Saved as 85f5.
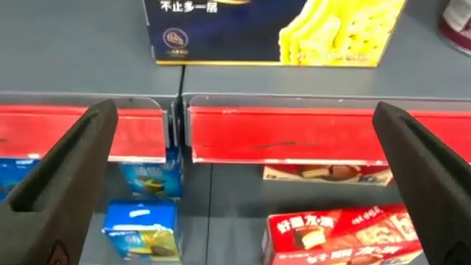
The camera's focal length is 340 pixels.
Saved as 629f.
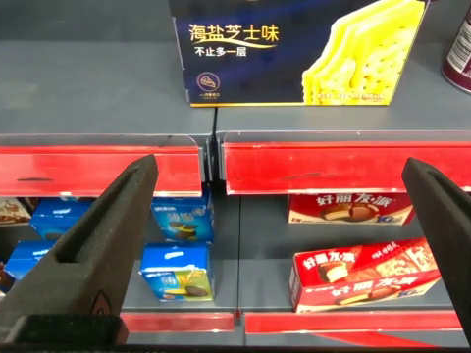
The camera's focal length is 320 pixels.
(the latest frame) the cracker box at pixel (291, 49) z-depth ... 0.216 m.
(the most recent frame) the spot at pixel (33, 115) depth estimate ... 0.263 m.
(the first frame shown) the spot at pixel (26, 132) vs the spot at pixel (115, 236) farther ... The spot at pixel (115, 236).
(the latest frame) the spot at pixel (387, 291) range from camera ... 0.502 m.
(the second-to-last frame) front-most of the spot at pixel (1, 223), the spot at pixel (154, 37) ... The spot at pixel (1, 223).
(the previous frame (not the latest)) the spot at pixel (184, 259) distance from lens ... 0.551 m.
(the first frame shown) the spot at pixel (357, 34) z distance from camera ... 0.219 m.
